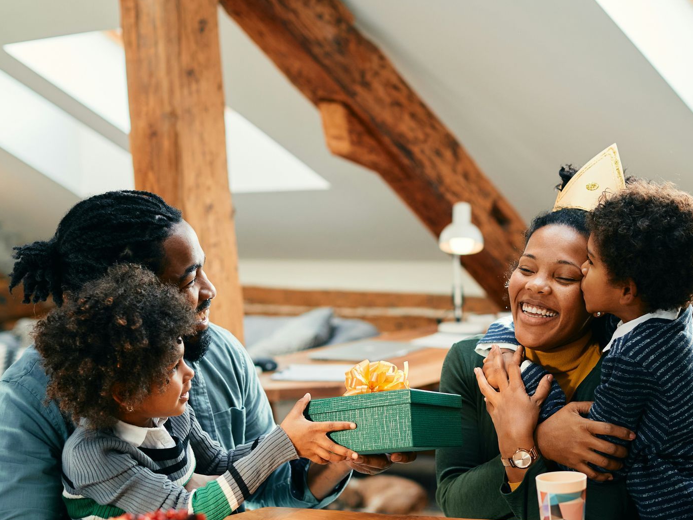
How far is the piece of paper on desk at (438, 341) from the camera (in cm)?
405.5
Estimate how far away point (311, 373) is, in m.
3.25
